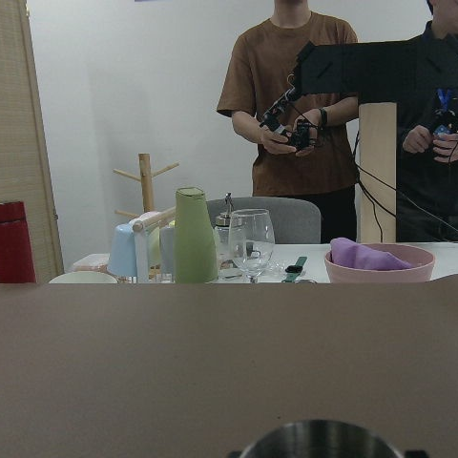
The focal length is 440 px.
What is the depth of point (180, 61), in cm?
242.6
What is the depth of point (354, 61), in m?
1.138
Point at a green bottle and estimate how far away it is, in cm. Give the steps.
Position in the image: (194, 236)
Edge pixels: (175, 235), (213, 234)
Span in the image = √((213 − 175)² + (235 − 234)²) = 38 px
Physical span ≈ 5.9 cm
Depth = focal length × physical span ÷ span in the image = 440 × 5.9 ÷ 38 = 68.3 cm
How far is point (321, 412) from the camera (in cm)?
33.7
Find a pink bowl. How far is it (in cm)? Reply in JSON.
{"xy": [419, 272], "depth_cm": 71.8}
